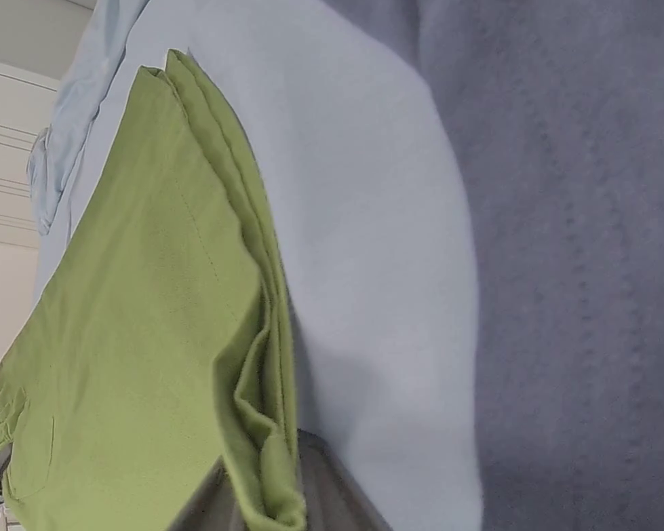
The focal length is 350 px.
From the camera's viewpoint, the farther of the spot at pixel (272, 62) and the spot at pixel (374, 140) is the spot at pixel (272, 62).
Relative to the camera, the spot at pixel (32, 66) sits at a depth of 808 mm.
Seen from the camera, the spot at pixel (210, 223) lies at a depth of 124 mm.
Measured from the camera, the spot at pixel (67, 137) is 549 mm away.
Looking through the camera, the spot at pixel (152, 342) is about 138 mm away.
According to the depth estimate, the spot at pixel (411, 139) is 78 mm from the camera.
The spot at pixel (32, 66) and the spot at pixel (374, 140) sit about 1390 mm from each other.
